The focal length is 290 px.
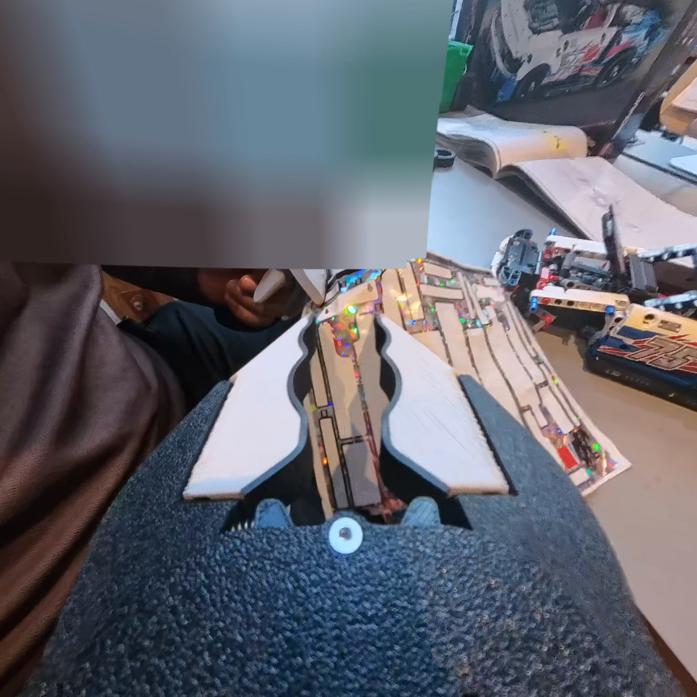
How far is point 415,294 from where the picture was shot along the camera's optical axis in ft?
0.576

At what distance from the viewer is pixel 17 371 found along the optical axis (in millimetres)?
172

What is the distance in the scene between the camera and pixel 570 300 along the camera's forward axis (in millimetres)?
225

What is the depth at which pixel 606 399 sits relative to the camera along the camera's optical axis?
217mm

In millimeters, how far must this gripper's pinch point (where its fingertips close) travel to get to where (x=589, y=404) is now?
195

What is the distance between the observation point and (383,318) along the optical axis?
0.427ft

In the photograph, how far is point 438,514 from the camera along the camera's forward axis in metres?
0.065

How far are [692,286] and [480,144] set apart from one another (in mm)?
344

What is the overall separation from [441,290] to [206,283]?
20.7cm

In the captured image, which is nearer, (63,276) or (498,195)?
(63,276)

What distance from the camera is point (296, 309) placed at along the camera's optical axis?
0.736ft

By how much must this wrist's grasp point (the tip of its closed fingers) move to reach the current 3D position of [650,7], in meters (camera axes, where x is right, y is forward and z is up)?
(0.408, 0.242, 0.447)

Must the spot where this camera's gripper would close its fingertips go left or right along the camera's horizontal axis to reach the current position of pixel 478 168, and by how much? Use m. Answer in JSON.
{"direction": "right", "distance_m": 0.210}

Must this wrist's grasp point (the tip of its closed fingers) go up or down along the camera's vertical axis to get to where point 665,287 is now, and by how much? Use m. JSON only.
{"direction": "up", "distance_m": 0.039}

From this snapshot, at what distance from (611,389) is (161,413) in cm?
36.2

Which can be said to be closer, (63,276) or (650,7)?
(63,276)

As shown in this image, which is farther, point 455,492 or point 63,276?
point 63,276

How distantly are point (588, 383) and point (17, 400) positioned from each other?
14.82 inches

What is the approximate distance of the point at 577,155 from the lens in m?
0.479

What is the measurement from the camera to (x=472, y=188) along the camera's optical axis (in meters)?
0.425

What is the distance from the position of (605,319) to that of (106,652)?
1.017 feet

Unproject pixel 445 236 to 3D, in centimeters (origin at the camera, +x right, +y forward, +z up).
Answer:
(11.5, 34.6, 13.3)

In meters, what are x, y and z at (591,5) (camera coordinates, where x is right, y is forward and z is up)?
(0.374, 0.449, 0.526)

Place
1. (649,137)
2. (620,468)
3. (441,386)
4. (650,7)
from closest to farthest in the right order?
1. (441,386)
2. (620,468)
3. (650,7)
4. (649,137)

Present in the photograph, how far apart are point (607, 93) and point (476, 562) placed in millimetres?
714

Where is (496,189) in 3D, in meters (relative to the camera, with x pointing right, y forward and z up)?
(0.215, 0.426, 0.232)

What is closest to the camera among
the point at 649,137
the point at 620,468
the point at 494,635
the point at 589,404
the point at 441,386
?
the point at 494,635
